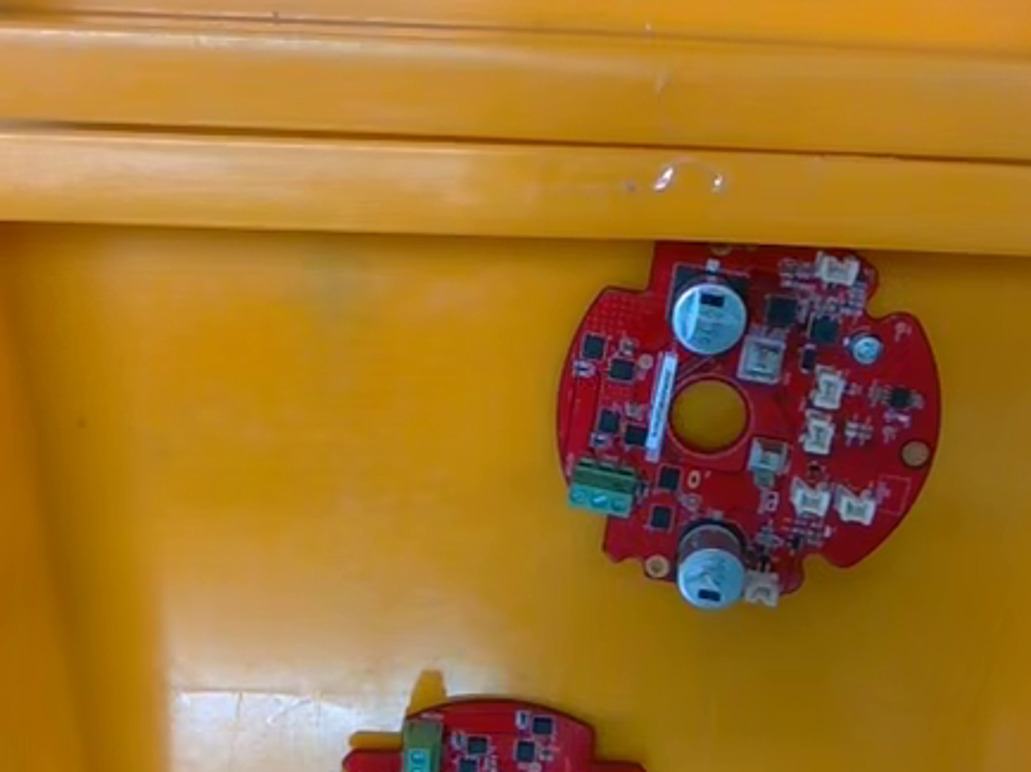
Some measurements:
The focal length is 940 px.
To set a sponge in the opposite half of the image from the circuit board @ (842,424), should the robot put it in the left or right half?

Left.

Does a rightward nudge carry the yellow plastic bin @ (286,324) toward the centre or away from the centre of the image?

Toward the centre.

